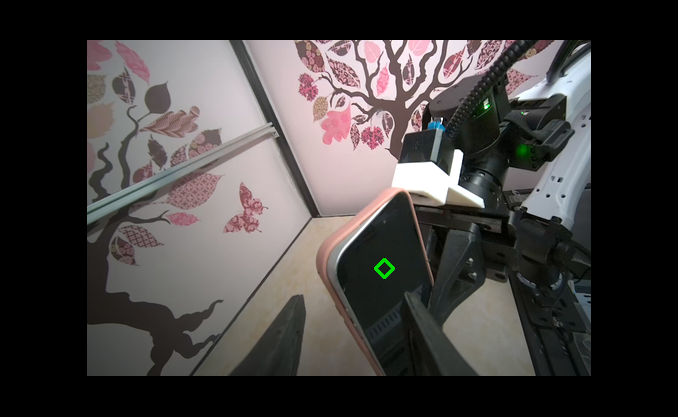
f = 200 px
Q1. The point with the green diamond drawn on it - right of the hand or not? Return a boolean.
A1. true

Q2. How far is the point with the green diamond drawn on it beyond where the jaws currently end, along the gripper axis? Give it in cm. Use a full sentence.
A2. The axial distance from the jaws to the point with the green diamond drawn on it is 2.7 cm.

